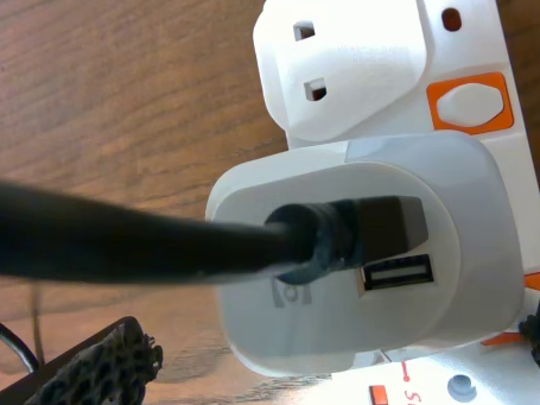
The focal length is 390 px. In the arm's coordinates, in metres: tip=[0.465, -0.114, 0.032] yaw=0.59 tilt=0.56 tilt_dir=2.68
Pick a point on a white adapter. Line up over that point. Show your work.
White adapter: at (313, 328)
Where the gripper would land: (324, 339)
Gap right in the image ≈ 0.003 m
Gap up in the image ≈ 0.008 m
Image right, in the arm's axes = (cos(yaw), sin(yaw)) = (cos(0.59), sin(0.59)) = (0.831, 0.556)
Image up, in the arm's axes = (-sin(yaw), cos(yaw)) = (-0.556, 0.831)
Move = gap right * image right + gap up * image up = 0.003 * (0.831, 0.556) + 0.008 * (-0.556, 0.831) = (-0.002, 0.008) m
New position = tip + move = (0.465, -0.114) + (-0.002, 0.008) = (0.463, -0.106) m
Distance to move = sqrt((-0.002)^2 + 0.008^2) = 0.008 m
Lined up to begin with (within 0.02 m)? 0.008 < 0.02, so yes
